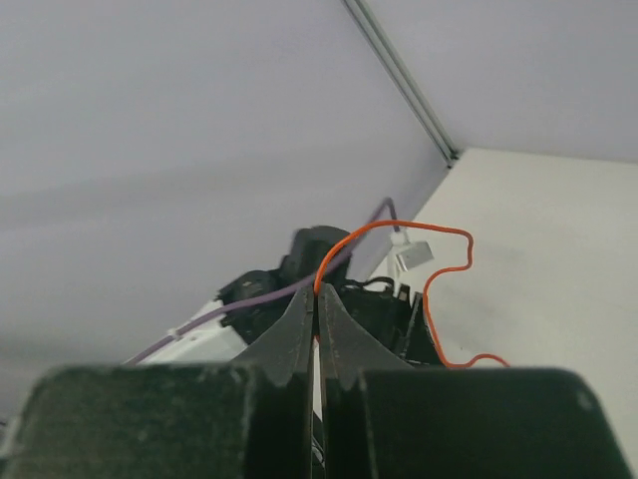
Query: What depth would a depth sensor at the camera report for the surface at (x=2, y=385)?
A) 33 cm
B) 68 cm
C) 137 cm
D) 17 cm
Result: B) 68 cm
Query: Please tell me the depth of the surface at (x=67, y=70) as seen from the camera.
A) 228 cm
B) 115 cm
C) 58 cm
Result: C) 58 cm
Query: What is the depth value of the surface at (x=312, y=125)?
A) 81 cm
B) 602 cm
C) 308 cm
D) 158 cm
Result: A) 81 cm
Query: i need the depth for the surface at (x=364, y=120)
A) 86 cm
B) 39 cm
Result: A) 86 cm
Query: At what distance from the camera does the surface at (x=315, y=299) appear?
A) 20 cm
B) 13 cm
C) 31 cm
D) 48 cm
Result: B) 13 cm
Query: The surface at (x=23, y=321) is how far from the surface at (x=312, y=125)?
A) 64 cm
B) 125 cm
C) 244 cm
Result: A) 64 cm
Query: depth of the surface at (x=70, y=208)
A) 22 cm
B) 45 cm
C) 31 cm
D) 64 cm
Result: D) 64 cm
